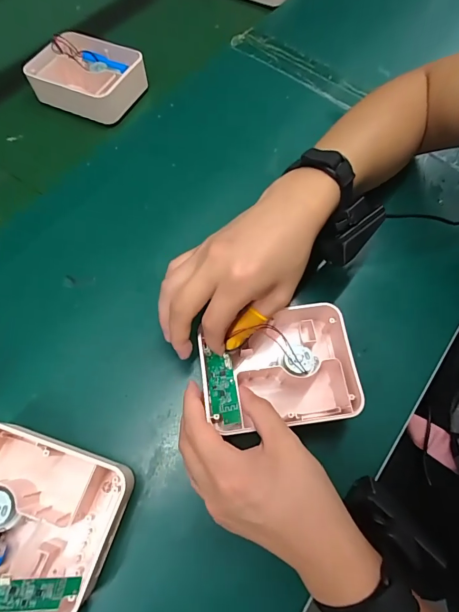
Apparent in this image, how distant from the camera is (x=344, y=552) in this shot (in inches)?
9.04

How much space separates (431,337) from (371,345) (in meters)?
0.067

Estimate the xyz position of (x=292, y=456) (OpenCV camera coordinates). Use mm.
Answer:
(44, 105, 254)

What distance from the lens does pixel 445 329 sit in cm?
39.3

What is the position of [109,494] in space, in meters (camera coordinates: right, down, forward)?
(-0.096, 0.151, 0.293)

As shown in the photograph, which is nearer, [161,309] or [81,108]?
[161,309]

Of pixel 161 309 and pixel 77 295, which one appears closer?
pixel 161 309

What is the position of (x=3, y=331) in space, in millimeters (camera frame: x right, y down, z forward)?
(-214, 24, 347)

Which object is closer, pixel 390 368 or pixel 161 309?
pixel 161 309

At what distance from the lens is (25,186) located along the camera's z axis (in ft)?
1.417

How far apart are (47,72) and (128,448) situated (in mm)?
461

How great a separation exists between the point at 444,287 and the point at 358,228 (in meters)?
0.158

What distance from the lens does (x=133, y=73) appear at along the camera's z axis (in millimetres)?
463

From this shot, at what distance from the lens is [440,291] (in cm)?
39.9

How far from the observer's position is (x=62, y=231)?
0.398m

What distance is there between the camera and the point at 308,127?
47.1cm

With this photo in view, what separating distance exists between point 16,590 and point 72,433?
0.107 m

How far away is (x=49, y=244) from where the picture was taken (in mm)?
391

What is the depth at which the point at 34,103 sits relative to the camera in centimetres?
48.2

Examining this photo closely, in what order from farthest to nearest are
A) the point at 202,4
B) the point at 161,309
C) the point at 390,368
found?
the point at 202,4
the point at 390,368
the point at 161,309

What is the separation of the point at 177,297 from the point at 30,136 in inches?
14.00

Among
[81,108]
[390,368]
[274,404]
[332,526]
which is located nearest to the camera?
[332,526]

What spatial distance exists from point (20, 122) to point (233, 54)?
0.301 m
